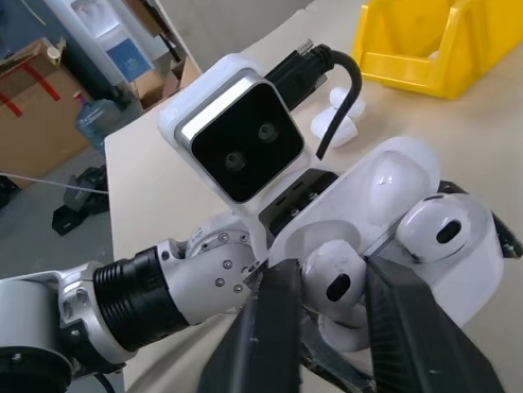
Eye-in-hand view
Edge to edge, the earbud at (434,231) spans 1.8 centimeters.
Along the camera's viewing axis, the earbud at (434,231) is 10.6 centimeters out.
